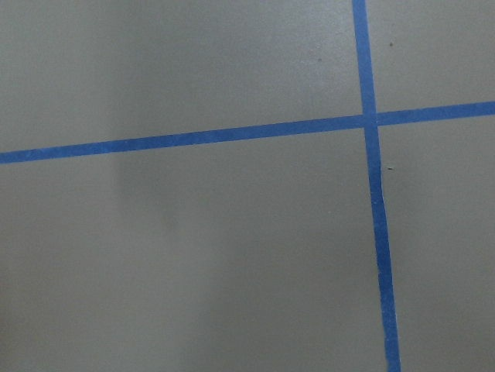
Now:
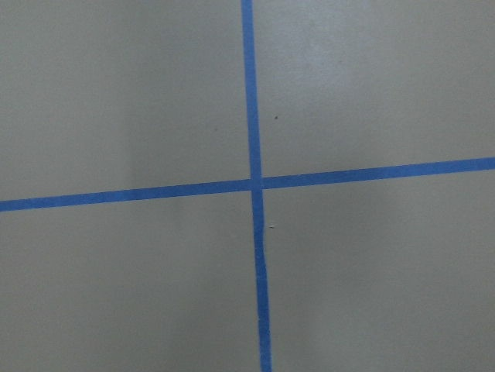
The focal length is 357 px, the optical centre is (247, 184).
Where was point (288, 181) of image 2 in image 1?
[407, 116]
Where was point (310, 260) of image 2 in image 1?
[437, 204]
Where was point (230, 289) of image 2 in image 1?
[343, 240]
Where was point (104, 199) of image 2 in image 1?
[193, 143]
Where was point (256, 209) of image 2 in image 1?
[371, 149]
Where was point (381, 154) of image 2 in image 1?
out of view
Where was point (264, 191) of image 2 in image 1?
[379, 127]
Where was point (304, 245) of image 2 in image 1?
[429, 187]
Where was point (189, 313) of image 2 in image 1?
[296, 268]
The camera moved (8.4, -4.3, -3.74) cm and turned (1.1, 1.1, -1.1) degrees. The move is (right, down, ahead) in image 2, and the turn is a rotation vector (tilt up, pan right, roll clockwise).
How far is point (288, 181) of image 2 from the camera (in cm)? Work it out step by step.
In image 1: (407, 116)
Lens distortion: small
With the camera's turn undone = (407, 116) rotated by (-1.1, -1.1, 1.1) degrees = (400, 127)
Parallax in x = 400 - 288 = 112 px
Pixels from centre = 400 - 247 = 153 px
Depth = (focal length · move right - pixels from centre · move ahead) / parallax = (357 · 8.4 - 153 · (-3.74)) / 112 = (2998.8 - (-572.22)) / 112 = 3571.02 / 112 = 31.9 cm
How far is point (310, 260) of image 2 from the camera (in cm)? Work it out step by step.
In image 1: (437, 204)
Lens distortion: small
With the camera's turn undone = (437, 204) rotated by (-1.1, -1.1, 1.1) degrees = (428, 214)
Parallax in x = 428 - 310 = 118 px
Pixels from centre = 428 - 247 = 181 px
Depth = (focal length · move right - pixels from centre · move ahead) / parallax = (357 · 8.4 - 181 · (-3.74)) / 118 = (2998.8 - (-676.94)) / 118 = 3675.74 / 118 = 31.2 cm
